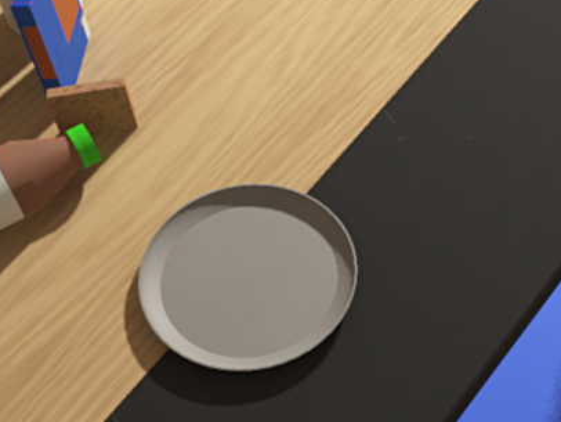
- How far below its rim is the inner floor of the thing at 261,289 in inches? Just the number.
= 0.3
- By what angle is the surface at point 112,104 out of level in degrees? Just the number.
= 90
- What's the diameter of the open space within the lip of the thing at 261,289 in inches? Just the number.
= 5.8
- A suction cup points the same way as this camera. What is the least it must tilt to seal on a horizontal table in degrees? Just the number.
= 36
